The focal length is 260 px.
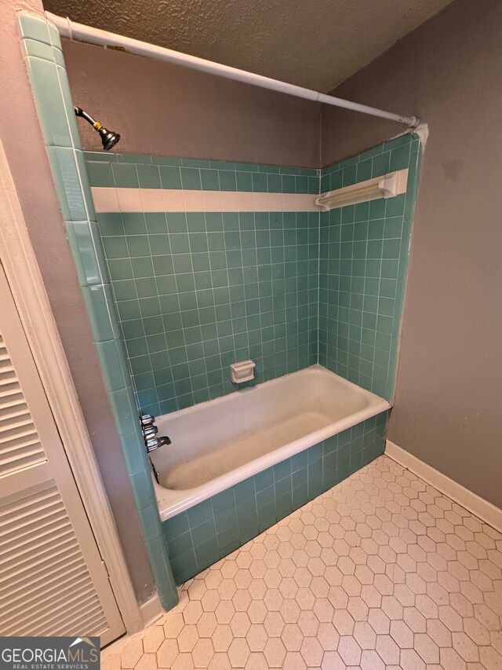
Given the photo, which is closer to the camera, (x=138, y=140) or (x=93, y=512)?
(x=93, y=512)

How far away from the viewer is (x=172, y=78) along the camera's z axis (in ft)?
4.31

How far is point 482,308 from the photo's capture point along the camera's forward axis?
1.16 m

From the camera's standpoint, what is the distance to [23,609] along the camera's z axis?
2.51 feet

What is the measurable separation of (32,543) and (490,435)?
5.98 ft

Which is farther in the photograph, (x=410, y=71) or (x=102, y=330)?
(x=410, y=71)

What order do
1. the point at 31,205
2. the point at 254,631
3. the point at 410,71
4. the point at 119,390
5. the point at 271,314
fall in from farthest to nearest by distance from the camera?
the point at 271,314, the point at 410,71, the point at 254,631, the point at 119,390, the point at 31,205

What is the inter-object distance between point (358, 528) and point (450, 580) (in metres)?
0.38

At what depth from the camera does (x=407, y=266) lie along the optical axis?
4.65 ft

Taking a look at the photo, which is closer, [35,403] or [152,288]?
[35,403]

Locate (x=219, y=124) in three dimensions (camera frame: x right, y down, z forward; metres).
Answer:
(-0.18, -1.18, 1.46)

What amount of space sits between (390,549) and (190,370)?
1.39 m

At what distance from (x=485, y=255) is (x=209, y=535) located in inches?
67.7

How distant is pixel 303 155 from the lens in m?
1.73

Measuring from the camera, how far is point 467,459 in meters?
1.33

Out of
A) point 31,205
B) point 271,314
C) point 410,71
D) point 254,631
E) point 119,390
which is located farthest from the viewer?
point 271,314

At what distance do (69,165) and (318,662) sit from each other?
168 cm

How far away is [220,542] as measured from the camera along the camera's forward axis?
121 cm

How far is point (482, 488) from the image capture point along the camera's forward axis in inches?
51.2

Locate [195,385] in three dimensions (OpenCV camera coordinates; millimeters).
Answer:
(-371, 337, 1742)

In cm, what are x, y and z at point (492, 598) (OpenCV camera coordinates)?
(96, 104, 103)

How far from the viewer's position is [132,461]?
2.72 ft

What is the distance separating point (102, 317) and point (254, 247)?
1.21 metres
